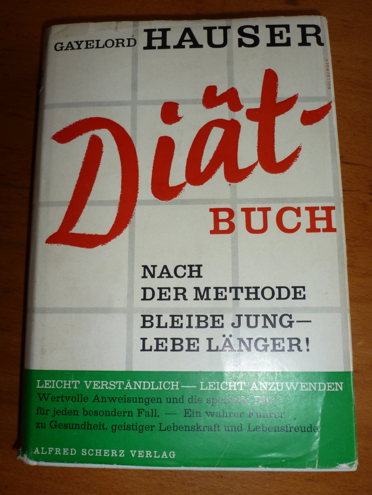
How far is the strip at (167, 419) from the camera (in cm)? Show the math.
Endpoints: (23, 419), (354, 421)
Real size ≈ 14.2 cm
Size in the image = √((354 − 23)² + (421 − 419)²) = 331 px
Focal length ≈ 470 px
Depth = focal length × real size / size in the image = 470 × 14.2 / 331 = 20.2 cm
